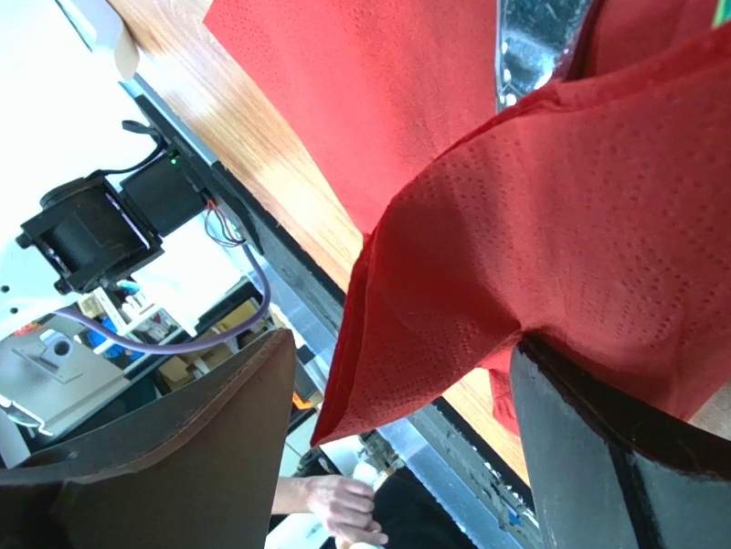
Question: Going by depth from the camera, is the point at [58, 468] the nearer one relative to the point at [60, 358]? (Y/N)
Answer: Y

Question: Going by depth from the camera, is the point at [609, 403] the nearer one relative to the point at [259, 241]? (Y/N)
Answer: Y

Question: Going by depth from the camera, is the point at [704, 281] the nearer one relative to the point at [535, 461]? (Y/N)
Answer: Y

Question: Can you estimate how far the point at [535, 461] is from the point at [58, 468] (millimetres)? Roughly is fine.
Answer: 94 millimetres

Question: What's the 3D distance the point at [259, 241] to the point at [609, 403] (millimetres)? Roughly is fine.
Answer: 466 millimetres

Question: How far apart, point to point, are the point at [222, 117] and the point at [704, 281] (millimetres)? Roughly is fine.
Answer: 303 millimetres

